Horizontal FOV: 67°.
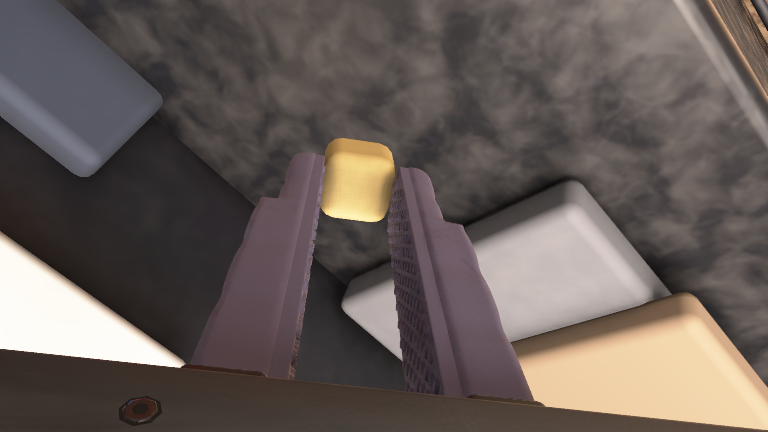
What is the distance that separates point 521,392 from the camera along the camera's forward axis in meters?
0.100

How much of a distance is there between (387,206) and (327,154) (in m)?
0.029

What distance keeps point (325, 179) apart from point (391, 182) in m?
0.024

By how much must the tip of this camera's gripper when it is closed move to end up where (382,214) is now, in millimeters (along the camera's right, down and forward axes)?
(9, 8, 5)

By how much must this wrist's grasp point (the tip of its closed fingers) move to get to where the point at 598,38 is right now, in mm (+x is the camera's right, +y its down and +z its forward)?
(196, -145, 294)

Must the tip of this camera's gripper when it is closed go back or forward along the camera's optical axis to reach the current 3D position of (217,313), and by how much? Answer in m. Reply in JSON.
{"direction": "back", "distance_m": 0.102}

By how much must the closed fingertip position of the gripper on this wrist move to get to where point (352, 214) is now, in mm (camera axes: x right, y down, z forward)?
(-2, 8, 3)

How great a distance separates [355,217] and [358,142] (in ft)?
0.094

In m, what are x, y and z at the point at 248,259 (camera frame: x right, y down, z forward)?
(-0.029, 0.009, 0.126)

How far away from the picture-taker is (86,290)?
0.580m

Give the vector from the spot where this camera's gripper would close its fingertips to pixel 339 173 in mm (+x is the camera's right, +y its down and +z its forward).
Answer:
(-6, -6, -4)

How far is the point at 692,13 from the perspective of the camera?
470 mm

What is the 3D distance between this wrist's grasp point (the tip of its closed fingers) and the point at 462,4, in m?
0.364

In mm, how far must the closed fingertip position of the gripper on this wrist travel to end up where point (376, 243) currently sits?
552

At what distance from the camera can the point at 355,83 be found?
0.600 metres

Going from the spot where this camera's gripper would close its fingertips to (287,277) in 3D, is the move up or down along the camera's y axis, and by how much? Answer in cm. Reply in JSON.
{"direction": "down", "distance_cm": 2.2}

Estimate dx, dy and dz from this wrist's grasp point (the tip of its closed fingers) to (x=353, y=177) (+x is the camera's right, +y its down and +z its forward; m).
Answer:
(-0.001, -0.005, -0.004)

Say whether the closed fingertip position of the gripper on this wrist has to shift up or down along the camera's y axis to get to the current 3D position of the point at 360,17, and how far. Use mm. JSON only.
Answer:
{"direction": "up", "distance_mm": 180}

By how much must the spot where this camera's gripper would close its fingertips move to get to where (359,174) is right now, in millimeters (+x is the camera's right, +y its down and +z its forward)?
(1, -6, -4)

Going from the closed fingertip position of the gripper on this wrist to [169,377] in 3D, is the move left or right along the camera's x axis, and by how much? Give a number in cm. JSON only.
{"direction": "left", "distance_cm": 1.8}
